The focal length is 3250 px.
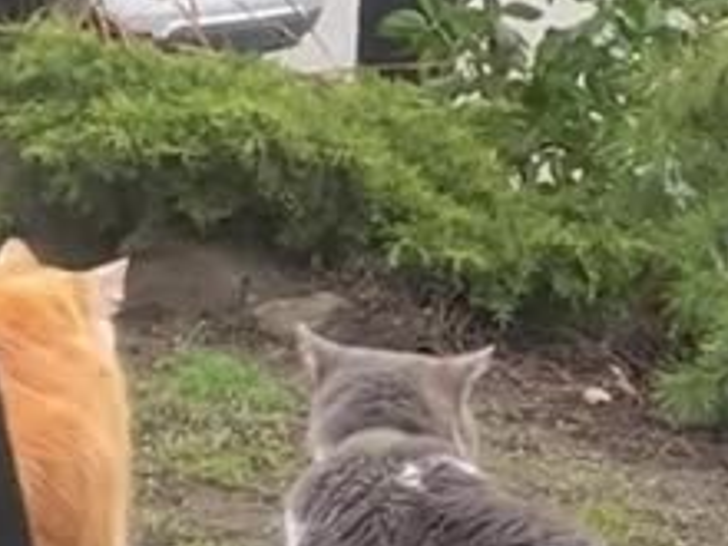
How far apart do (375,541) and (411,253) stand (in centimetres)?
289

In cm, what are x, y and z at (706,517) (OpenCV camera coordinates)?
(58, 41, 549)

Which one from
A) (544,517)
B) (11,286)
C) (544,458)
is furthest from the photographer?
(544,458)

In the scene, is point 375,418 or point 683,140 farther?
point 683,140

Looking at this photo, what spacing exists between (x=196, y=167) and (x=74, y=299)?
195cm

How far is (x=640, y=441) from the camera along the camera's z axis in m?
6.03

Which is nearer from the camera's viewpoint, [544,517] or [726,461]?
[544,517]

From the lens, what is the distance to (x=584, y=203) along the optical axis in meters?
6.82

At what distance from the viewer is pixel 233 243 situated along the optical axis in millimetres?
6627

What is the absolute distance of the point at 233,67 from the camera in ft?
22.2

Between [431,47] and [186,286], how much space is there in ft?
3.84

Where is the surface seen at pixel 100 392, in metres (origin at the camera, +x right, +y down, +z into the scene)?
(-0.35, 0.16, 4.33)

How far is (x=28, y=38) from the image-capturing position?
6.76m

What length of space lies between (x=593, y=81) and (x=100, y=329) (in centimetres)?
287

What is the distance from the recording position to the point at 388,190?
254 inches

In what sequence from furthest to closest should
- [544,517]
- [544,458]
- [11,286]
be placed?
[544,458] > [11,286] > [544,517]

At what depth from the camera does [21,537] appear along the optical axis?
1.38 meters

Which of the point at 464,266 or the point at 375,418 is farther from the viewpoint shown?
the point at 464,266

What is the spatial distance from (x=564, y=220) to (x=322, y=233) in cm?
51

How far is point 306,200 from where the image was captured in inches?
255

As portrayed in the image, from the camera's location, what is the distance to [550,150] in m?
7.17

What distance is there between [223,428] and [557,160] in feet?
5.28

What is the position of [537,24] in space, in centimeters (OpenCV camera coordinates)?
(41, -58, 763)
